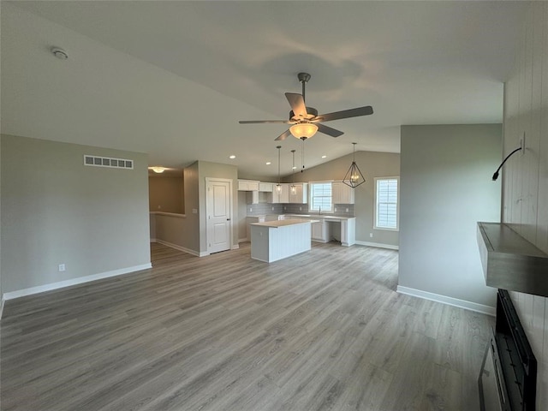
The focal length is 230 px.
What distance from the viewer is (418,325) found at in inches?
110

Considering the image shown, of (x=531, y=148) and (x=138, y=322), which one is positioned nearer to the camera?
(x=531, y=148)

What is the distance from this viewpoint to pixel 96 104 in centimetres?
312

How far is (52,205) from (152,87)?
288 cm

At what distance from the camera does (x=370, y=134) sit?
4.59 metres

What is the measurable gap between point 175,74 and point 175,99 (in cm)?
62

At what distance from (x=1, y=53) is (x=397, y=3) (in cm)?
339

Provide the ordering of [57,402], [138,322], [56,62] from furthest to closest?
[138,322] → [56,62] → [57,402]

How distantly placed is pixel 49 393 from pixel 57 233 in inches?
120

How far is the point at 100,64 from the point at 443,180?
4.58 meters

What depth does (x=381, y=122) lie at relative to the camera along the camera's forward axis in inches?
142

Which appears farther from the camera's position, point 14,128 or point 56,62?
point 14,128

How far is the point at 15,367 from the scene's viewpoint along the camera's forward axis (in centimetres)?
212

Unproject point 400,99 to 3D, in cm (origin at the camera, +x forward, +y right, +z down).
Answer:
(263, 147, -123)

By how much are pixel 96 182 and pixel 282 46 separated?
4411 mm

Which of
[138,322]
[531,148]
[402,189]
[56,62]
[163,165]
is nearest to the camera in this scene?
[531,148]

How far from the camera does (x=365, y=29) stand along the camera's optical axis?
5.12 ft

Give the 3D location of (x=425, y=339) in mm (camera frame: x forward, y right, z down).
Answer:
(2535, 1710, 1508)

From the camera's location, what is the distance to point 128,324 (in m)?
2.83

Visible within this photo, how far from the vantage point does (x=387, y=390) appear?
187cm

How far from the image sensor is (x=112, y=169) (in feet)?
15.0

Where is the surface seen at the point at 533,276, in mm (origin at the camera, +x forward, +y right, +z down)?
(802, 922, 252)
